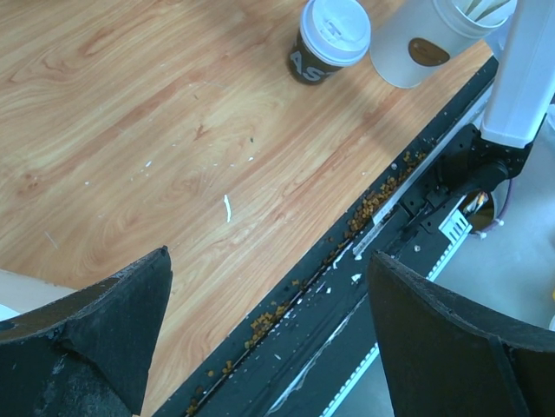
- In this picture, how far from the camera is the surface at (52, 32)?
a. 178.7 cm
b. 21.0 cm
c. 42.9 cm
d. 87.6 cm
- c. 42.9 cm
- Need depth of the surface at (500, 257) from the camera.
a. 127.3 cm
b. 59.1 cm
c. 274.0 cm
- b. 59.1 cm
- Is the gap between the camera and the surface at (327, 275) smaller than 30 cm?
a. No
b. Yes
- a. No
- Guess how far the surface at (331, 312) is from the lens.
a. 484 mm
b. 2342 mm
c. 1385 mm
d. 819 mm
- a. 484 mm
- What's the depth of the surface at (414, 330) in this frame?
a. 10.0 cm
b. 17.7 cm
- a. 10.0 cm
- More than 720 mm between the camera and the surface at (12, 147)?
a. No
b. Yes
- a. No
